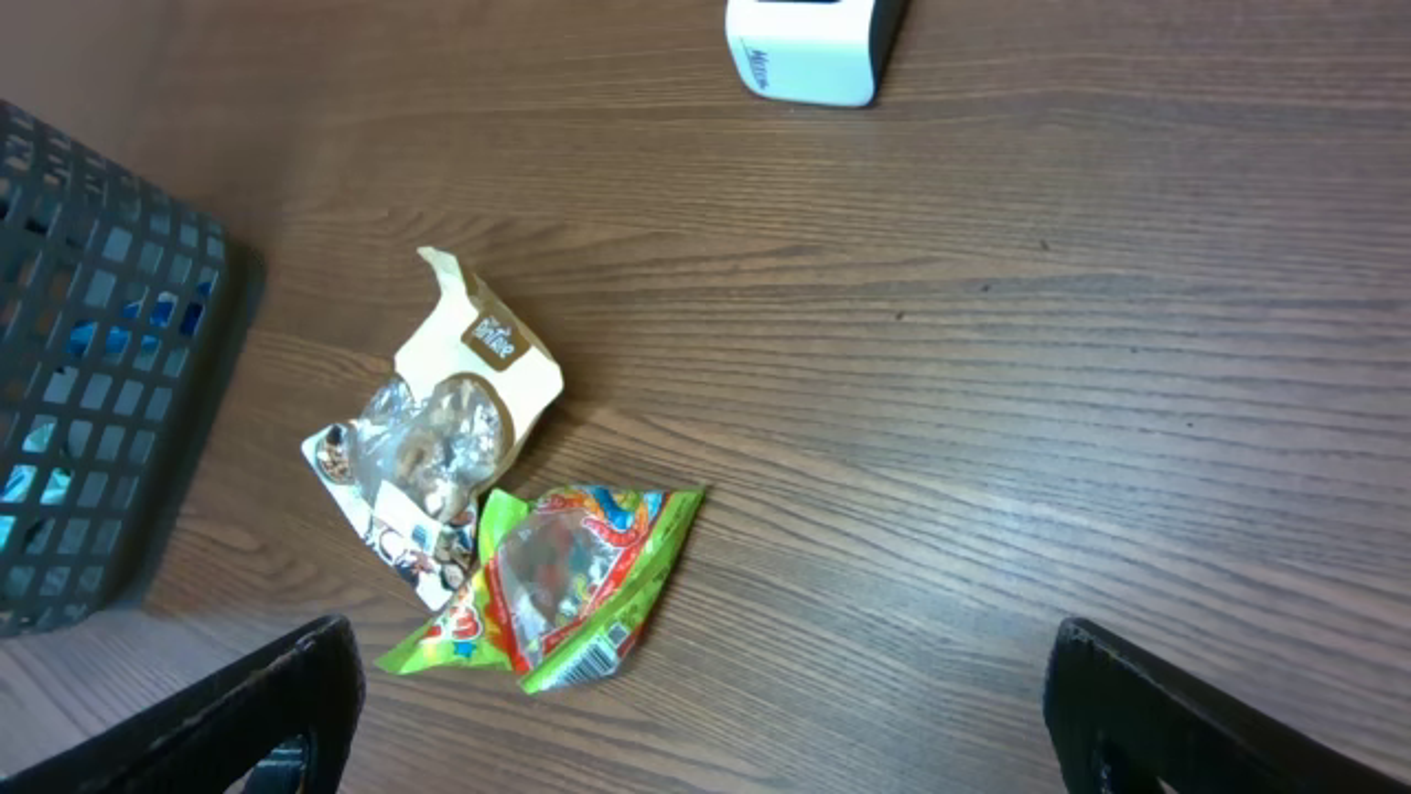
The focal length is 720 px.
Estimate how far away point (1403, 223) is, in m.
0.309
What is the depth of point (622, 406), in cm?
45.0
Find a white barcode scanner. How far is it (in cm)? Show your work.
Location: (810, 45)
Endpoints: (733, 54), (887, 54)
Size in the image = 887 − 733 = 154 px
Real size ≈ 9.1 cm
Distance = focal length × real size ÷ size in the image = 720 × 9.1 ÷ 154 = 42.5 cm
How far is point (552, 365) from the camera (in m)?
0.441
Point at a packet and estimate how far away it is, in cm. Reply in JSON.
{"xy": [545, 616], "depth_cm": 38.2}
